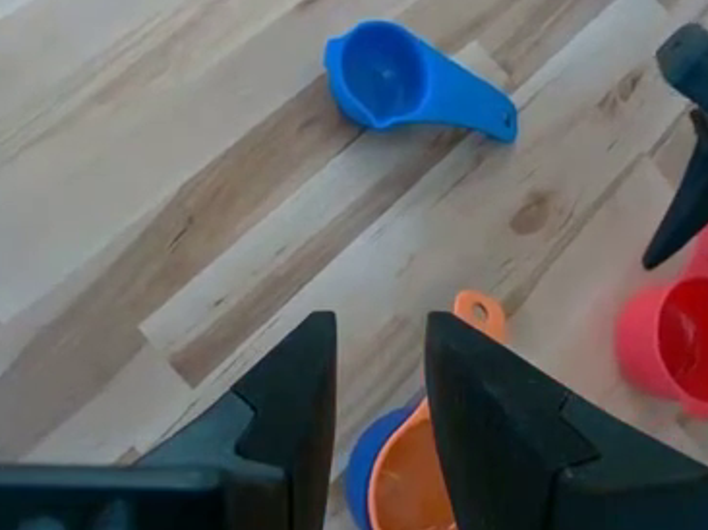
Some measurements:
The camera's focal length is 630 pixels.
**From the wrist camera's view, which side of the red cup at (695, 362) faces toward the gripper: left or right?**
Left.

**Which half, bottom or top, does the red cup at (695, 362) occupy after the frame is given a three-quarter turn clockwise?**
Top.

